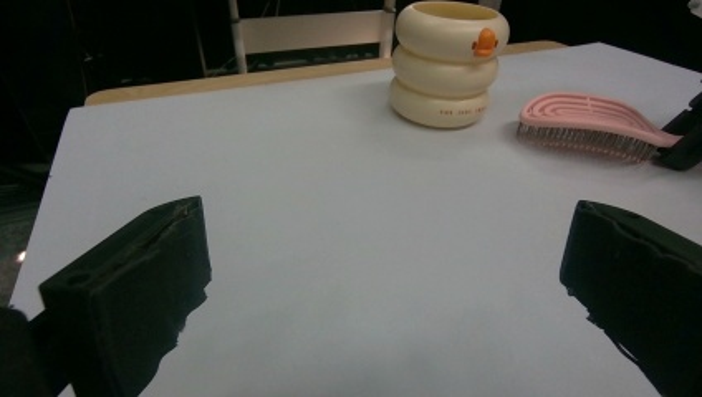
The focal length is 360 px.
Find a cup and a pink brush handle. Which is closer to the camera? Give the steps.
Cup: at (452, 33), depth ≈ 29.8 cm
Pink brush handle: at (572, 111), depth ≈ 33.1 cm
Depths: 29.8 < 33.1
Closer to the camera: cup
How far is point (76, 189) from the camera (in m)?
0.261
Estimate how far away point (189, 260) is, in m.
0.078
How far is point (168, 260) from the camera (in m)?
0.071
